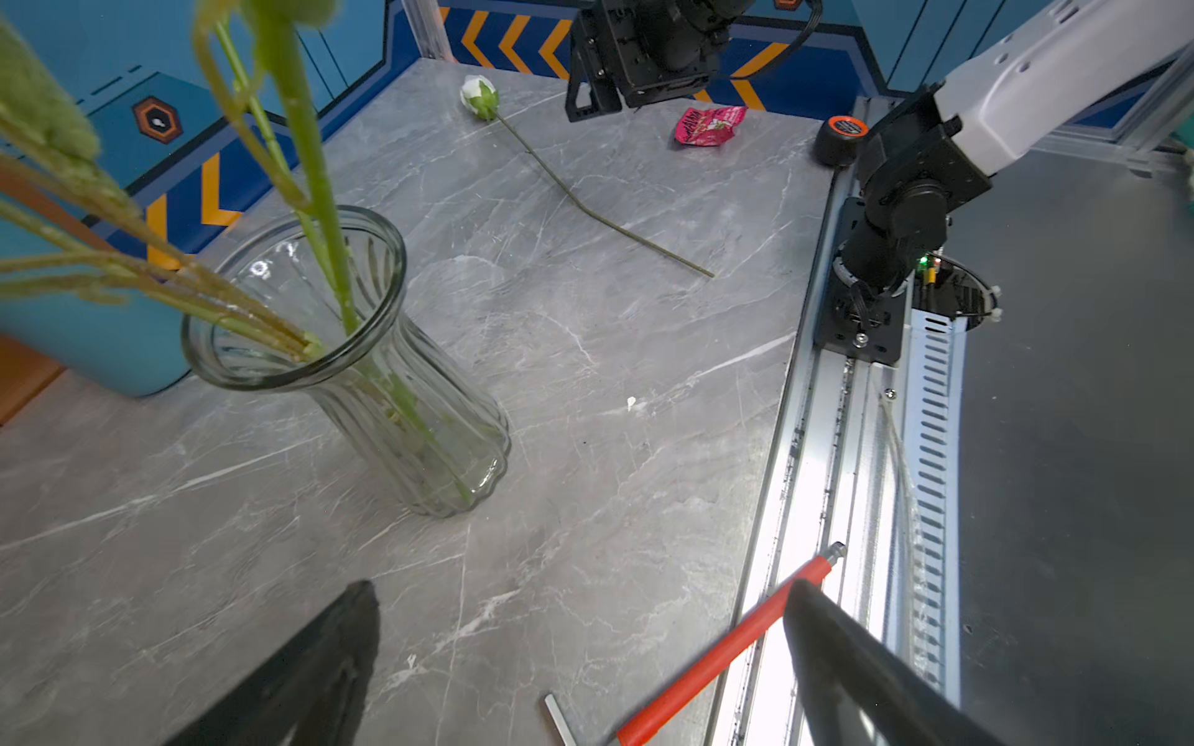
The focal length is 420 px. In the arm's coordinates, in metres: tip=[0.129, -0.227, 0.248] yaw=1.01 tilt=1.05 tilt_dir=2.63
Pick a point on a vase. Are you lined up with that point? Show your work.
Vase: at (408, 408)
Spot straight below the gripper: (608, 643)
Offset right in the image ≈ -0.104 m
Offset up in the image ≈ 0.104 m
Image right, in the arm's axes = (cos(yaw), sin(yaw)) = (cos(1.01), sin(1.01)) = (0.532, 0.847)
Image up, in the arm's axes = (-sin(yaw), cos(yaw)) = (-0.847, 0.532)
Move = offset right · image right + offset up · image up = -0.104 · (0.532, 0.847) + 0.104 · (-0.847, 0.532) = (-0.143, -0.033) m
Target = tip + move = (0.129, -0.227) + (-0.143, -0.033) = (-0.014, -0.260) m
Length of the move = √((-0.143)² + (-0.033)²) = 0.147 m
Lined up (within 0.02 m)? 0.147 ≥ 0.02, so no
